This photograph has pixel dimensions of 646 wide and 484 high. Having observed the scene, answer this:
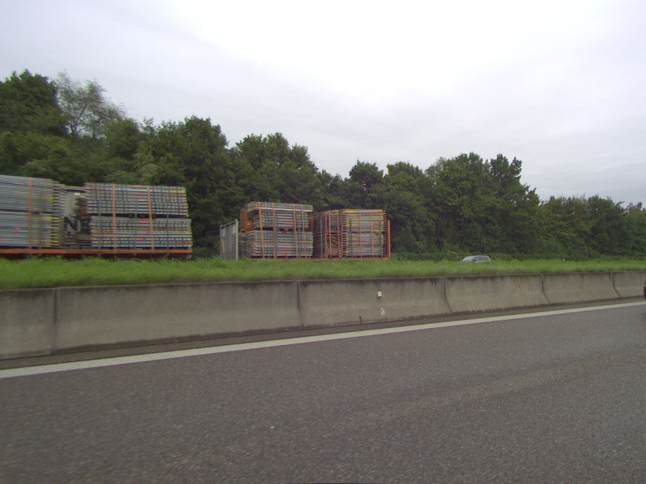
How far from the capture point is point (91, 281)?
5.76 meters

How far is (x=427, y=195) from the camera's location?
54.3 meters

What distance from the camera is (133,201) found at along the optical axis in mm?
14842

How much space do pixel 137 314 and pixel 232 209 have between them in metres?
9.57

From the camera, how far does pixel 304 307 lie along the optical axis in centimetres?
700

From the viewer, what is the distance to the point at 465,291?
8973 mm

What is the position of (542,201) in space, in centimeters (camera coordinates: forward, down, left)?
(6956, -698, -3928)

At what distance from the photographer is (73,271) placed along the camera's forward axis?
20.7ft

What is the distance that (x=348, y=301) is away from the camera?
7.51m

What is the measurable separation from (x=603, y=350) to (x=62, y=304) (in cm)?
750

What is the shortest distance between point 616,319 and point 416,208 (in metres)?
40.3

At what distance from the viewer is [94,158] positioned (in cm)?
3330

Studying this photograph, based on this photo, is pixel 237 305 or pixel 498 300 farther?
pixel 498 300

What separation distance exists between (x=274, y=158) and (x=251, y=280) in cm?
3840

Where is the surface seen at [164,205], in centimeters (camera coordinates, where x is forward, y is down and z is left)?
(1407, -120, 550)

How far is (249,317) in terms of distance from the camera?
6.55 m

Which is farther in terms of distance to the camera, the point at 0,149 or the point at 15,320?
the point at 0,149

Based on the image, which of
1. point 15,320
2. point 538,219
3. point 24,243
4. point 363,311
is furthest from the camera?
point 538,219

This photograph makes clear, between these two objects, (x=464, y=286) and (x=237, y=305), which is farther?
(x=464, y=286)

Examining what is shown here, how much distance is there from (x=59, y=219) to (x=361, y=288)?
10.0 m

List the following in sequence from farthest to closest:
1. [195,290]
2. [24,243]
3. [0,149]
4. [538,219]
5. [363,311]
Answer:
[538,219]
[0,149]
[24,243]
[363,311]
[195,290]

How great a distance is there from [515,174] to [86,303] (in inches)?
2561

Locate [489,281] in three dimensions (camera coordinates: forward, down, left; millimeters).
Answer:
(9358, 914, -3988)
